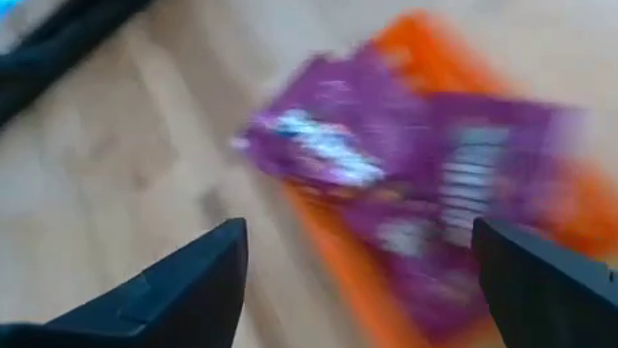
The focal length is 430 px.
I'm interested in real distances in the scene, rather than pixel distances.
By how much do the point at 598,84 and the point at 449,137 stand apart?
9.7 centimetres

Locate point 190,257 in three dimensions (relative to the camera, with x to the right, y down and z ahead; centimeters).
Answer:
(-2.2, 1.6, 8.3)

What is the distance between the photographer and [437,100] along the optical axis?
209mm

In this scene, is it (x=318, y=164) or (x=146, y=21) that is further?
(x=146, y=21)

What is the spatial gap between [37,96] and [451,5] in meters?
0.413

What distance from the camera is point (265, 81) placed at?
13.06 inches

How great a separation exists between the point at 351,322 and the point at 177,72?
10.21 inches

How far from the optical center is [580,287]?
6.7 cm

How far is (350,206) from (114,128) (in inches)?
10.59

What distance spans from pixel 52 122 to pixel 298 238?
0.311m

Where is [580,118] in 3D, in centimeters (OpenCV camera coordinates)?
(14.6, -3.0, 22.4)

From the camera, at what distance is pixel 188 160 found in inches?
13.43

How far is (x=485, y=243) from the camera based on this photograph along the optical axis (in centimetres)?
9.8

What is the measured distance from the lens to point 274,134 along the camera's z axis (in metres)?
0.237

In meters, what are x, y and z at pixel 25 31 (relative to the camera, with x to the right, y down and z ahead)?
(-0.340, -0.172, 0.527)

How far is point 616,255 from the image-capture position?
15.8 cm

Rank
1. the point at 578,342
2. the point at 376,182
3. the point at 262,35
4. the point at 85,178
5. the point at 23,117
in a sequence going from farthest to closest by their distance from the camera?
1. the point at 23,117
2. the point at 85,178
3. the point at 262,35
4. the point at 376,182
5. the point at 578,342

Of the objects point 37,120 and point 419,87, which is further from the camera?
point 37,120

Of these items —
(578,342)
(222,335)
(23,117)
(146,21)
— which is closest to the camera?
(578,342)

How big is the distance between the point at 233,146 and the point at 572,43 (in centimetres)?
23.1

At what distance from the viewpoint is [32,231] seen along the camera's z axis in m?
0.396

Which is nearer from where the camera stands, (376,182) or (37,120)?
(376,182)

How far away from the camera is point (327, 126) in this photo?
0.718ft
